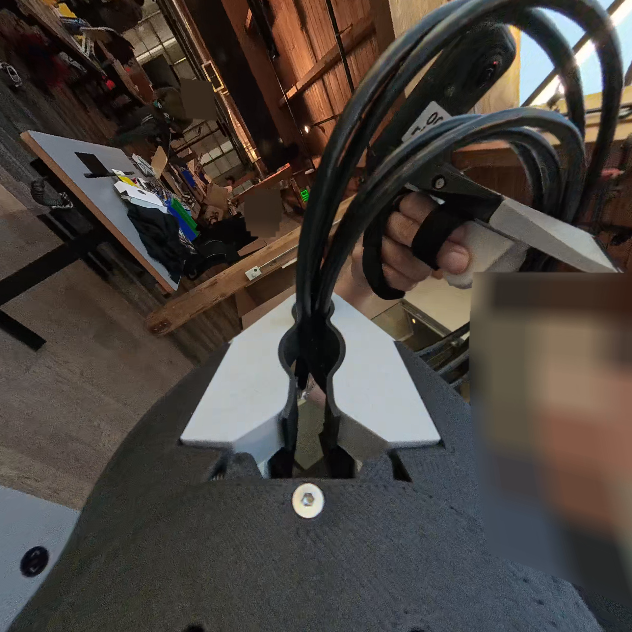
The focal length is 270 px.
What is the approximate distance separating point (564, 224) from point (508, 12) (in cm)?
10.0

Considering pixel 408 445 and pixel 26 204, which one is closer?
pixel 408 445

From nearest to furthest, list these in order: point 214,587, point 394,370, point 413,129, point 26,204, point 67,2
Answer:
point 214,587
point 394,370
point 413,129
point 26,204
point 67,2

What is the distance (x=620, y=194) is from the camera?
5.696ft

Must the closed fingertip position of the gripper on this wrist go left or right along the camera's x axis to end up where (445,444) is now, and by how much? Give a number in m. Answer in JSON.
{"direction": "right", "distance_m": 0.032}

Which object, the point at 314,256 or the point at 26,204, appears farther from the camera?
the point at 26,204

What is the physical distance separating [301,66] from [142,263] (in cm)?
519.3

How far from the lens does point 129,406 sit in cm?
170.6

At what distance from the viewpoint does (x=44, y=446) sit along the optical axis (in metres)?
1.152

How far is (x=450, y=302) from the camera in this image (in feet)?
9.427

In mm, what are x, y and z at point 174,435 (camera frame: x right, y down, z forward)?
(-35, 30, 66)

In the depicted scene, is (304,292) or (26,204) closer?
(304,292)

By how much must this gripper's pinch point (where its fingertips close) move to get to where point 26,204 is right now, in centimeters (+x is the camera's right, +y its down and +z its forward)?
(-202.5, -76.4, 170.0)

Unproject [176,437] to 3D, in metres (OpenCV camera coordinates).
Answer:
(-0.034, 0.030, 0.065)

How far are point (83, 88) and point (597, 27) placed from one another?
7.464 metres

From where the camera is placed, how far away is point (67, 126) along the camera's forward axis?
10.699ft

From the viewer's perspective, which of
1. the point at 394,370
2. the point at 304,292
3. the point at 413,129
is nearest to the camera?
the point at 394,370

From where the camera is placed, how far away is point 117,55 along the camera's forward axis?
4530 millimetres

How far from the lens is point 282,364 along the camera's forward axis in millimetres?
86

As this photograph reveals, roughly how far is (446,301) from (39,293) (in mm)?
3345

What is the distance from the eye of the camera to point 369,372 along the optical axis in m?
0.083

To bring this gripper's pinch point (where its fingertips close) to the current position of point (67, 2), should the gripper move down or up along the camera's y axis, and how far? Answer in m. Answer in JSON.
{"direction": "up", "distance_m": 3.585}

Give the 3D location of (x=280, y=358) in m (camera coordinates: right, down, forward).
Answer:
(-0.012, 0.014, 0.089)

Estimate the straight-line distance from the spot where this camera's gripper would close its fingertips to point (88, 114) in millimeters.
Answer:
6362

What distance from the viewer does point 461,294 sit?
2.918m

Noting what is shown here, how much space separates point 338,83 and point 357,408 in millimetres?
5081

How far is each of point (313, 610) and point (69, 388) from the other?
6.273ft
